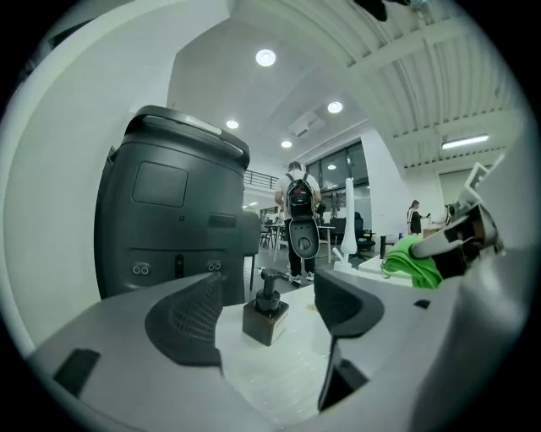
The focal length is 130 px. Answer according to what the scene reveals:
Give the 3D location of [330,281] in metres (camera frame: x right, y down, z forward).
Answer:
(0.035, 0.039, 0.061)

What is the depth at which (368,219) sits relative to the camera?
159.23 inches

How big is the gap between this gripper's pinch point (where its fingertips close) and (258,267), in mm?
2036

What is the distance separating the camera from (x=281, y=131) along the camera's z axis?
496.5cm

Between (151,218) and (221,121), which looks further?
(221,121)

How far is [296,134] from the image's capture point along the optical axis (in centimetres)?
482.4

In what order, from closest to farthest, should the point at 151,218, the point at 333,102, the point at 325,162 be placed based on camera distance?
the point at 151,218
the point at 333,102
the point at 325,162

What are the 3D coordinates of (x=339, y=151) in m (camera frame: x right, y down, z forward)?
(3.287, -2.786, 5.131)

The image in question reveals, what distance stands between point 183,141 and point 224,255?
1.412 ft

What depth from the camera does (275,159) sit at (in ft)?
22.725

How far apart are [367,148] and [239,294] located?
18.815ft

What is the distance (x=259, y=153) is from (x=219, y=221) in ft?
22.174

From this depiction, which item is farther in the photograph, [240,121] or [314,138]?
[314,138]

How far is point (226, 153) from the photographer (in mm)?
468

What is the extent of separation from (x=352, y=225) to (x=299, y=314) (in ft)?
0.732

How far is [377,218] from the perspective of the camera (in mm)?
3500

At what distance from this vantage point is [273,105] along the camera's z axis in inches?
148.26

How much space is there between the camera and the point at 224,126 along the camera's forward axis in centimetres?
460.4

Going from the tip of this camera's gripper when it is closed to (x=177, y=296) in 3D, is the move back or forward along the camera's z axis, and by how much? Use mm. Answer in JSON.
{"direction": "back", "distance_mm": 64}

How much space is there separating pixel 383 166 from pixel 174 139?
5.337 metres

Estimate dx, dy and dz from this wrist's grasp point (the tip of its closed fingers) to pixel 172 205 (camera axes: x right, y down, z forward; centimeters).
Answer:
(-29.9, -7.1, 21.9)

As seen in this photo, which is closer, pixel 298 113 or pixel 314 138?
pixel 298 113

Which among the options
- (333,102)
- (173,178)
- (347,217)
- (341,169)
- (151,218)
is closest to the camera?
(347,217)

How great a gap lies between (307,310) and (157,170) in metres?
0.558

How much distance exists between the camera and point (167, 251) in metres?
0.311

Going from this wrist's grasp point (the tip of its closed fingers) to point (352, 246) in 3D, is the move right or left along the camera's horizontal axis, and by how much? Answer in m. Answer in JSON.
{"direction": "right", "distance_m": 0.148}

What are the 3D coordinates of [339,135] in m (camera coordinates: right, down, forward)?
(3.002, -3.226, 4.502)
